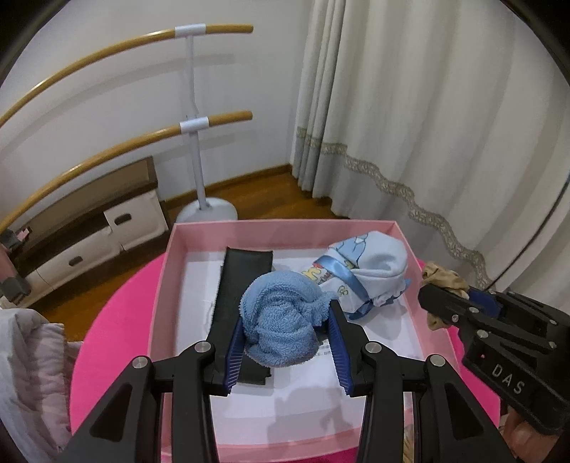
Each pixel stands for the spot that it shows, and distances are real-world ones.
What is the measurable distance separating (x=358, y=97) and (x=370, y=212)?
25.35 inches

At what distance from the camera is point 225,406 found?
0.20 m

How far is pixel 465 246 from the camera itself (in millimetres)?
701

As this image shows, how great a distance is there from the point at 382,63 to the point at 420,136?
1.289ft

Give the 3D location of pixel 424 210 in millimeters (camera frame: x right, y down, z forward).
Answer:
(676, -122, 861)

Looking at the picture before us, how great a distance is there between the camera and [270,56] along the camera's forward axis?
0.95 meters

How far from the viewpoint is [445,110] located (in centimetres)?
57.6

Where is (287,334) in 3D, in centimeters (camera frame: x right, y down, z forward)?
(0.4, 4.4, 9.4)

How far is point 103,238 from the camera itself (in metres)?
0.85

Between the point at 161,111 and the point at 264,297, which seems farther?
the point at 161,111

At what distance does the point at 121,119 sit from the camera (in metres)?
0.81

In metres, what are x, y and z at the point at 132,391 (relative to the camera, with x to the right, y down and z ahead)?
(-0.046, 0.048, 0.046)

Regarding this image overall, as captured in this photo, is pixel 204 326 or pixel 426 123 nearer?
pixel 204 326

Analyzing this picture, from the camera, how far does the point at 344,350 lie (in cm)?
7.4

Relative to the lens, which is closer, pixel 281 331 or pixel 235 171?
pixel 281 331

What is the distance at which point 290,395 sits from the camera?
0.21m

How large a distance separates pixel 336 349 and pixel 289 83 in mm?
1448

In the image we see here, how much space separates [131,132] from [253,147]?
2.549ft

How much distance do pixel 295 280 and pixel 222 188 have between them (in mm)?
1485

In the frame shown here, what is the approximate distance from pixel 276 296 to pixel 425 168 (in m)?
1.00

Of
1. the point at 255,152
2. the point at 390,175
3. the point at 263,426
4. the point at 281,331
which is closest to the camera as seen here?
the point at 281,331

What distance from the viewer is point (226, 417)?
0.19 metres

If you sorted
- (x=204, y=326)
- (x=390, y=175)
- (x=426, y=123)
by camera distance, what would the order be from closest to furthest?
(x=204, y=326) → (x=426, y=123) → (x=390, y=175)
